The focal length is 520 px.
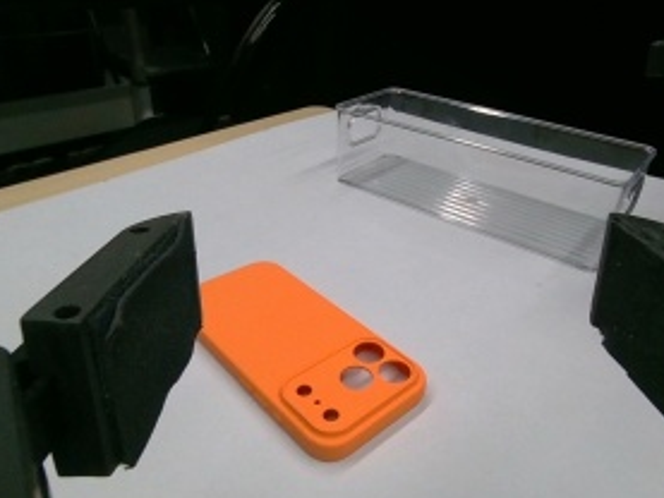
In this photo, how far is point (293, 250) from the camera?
0.398 metres

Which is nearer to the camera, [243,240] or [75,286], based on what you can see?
[75,286]

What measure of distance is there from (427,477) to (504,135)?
0.355 meters

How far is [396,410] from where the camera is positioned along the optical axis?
25.4cm

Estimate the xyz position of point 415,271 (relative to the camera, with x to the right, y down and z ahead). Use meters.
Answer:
(0.061, 0.016, 0.375)

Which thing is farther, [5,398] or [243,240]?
[243,240]

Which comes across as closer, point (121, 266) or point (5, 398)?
point (5, 398)

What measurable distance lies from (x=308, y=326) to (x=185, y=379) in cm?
7.1

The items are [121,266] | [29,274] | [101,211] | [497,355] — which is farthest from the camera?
[101,211]

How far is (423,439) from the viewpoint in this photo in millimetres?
249

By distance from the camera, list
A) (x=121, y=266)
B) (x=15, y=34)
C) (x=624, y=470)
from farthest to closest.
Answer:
(x=15, y=34) > (x=624, y=470) > (x=121, y=266)

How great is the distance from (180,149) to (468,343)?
448mm

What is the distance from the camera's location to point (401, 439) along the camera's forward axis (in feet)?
0.817

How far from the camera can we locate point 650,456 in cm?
24.0

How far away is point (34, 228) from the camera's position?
1.376ft

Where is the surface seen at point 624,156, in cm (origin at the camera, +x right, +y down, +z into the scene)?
(24.9, -7.9, 42.5)

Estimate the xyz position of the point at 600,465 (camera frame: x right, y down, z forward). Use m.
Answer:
(0.126, 0.101, 0.235)

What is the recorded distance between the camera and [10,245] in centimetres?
39.8

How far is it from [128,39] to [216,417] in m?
1.755

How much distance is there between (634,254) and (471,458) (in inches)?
7.02

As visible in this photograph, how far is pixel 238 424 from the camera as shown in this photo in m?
0.257

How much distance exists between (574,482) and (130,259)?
0.227 meters

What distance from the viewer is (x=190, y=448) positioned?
24.5cm
